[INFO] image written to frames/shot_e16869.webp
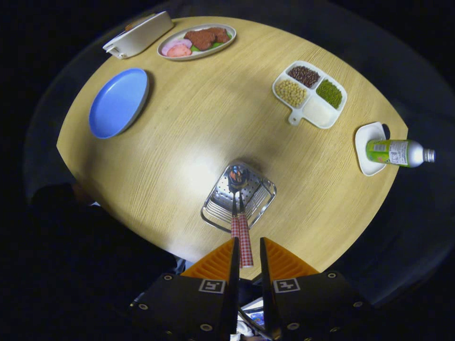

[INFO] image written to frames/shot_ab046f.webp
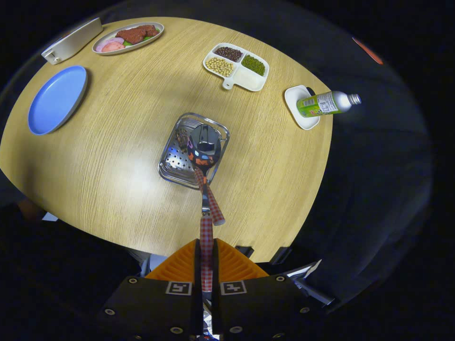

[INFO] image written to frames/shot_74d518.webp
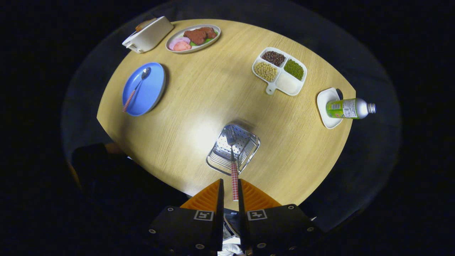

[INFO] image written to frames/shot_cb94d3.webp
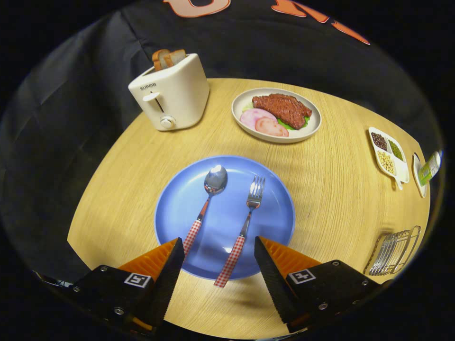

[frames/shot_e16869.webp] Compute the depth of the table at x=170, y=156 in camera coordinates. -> 0.298 metres
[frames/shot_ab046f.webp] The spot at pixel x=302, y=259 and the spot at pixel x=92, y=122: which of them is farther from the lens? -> the spot at pixel x=302, y=259
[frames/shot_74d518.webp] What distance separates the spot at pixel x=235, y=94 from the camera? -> 0.281 metres
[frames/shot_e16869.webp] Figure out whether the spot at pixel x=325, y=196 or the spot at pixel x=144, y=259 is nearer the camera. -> the spot at pixel x=325, y=196
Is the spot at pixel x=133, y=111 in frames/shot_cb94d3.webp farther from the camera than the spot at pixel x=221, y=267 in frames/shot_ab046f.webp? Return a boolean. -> true
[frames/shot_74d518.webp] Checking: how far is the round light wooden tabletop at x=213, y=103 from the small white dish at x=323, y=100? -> 0.326 metres
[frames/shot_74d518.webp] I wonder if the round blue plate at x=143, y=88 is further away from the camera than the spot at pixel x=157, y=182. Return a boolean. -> false
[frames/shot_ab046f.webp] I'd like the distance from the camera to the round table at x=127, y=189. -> 0.257 metres
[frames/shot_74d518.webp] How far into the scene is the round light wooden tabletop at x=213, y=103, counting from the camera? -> 0.290 metres
